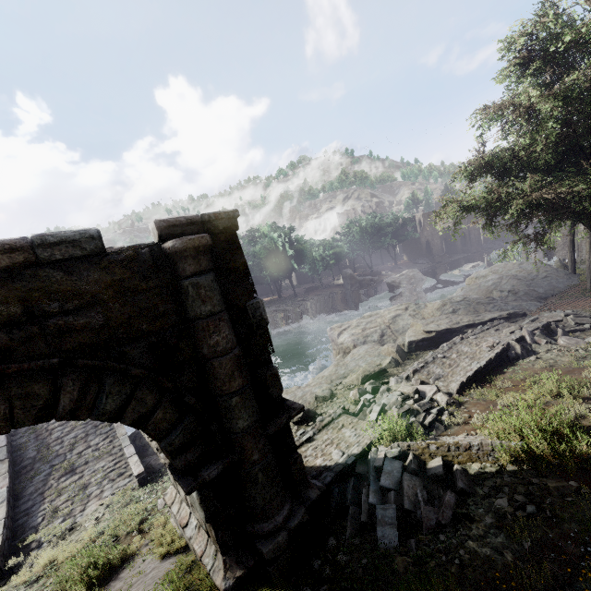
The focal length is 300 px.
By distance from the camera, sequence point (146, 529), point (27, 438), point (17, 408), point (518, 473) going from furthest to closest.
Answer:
point (27, 438) → point (146, 529) → point (518, 473) → point (17, 408)

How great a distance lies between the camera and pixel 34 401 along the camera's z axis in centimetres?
336

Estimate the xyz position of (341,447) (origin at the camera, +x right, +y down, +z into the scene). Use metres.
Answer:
(1.17, 3.88, 7.54)

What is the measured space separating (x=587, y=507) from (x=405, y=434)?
3221 millimetres

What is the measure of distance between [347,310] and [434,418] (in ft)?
105

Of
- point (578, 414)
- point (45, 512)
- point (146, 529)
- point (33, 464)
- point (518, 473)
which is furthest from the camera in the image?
point (33, 464)

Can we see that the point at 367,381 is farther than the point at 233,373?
Yes

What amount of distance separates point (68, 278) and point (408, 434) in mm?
7519

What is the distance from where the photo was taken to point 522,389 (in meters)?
8.52

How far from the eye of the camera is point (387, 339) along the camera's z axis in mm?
17875

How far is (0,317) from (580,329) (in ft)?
57.0

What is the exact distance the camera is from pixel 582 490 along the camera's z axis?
462 cm

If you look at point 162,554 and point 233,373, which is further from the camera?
point 162,554

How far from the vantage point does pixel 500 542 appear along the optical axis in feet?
14.2

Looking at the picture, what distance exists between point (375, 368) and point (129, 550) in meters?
9.60

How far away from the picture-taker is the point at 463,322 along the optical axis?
15.3 meters

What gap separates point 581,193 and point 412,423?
9955 mm

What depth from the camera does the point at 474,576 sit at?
13.1 ft

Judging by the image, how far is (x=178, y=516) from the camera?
19.7 ft

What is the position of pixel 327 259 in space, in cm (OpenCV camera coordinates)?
(609, -680, 5650)

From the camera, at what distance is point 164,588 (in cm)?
459

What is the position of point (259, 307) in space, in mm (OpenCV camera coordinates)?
(-631, 221, 5242)

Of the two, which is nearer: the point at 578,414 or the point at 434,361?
the point at 578,414
